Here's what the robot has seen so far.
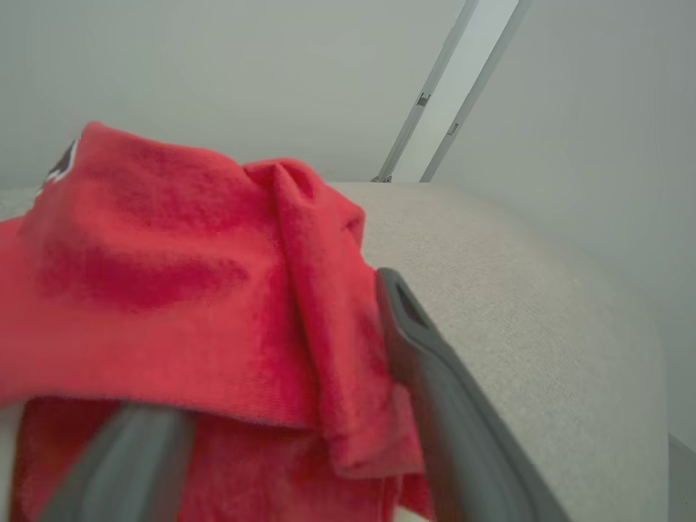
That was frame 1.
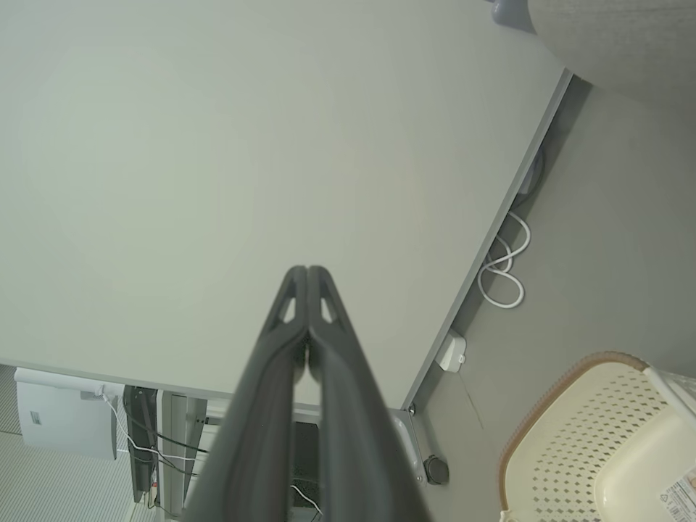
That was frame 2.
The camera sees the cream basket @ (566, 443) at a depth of 49.7 cm.
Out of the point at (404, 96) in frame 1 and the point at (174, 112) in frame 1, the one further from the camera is the point at (404, 96) in frame 1.
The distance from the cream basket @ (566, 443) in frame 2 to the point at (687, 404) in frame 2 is 22.6 cm.
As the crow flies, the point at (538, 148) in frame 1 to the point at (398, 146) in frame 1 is 45.4 cm.
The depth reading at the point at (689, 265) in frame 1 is 70.7 cm.
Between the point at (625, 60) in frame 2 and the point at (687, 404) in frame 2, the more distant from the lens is the point at (687, 404) in frame 2.
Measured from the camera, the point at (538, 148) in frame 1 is 85.4 cm away.
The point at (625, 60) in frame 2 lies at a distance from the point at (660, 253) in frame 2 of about 36.7 cm.
